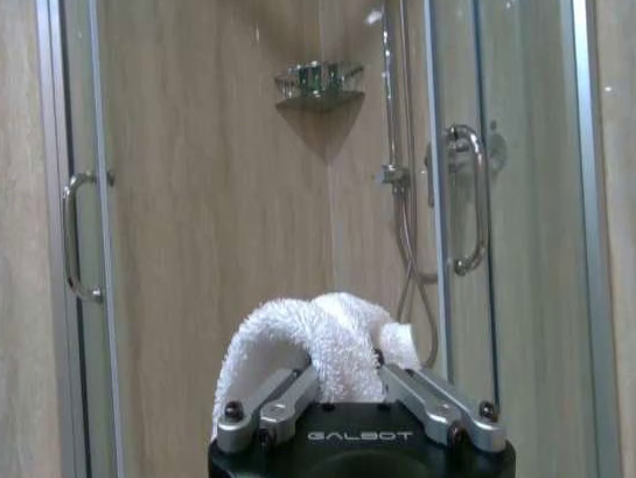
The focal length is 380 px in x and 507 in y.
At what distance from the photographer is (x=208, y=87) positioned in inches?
45.70

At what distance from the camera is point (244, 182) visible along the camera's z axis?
3.989ft

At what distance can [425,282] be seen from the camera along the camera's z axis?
3.539ft

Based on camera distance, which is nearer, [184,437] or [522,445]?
[522,445]

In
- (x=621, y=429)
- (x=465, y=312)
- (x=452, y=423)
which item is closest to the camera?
(x=452, y=423)

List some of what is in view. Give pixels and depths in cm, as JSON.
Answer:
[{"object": "towel", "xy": [307, 347], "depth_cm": 17.6}]

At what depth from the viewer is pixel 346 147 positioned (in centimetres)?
132.1

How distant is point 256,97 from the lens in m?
1.252

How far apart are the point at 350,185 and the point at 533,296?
2.082ft

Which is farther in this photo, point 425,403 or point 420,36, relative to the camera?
point 420,36

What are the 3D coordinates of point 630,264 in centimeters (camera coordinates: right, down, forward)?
(60.0, 3.7, 70.8)

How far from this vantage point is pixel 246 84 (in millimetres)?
1235

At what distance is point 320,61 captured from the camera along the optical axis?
1.393 m

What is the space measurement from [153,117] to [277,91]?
1.348 ft

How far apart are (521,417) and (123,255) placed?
39.45 inches

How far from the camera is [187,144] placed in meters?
1.118

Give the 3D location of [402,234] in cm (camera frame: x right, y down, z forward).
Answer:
(25.5, -1.1, 114.2)

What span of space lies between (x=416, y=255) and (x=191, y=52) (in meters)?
0.803
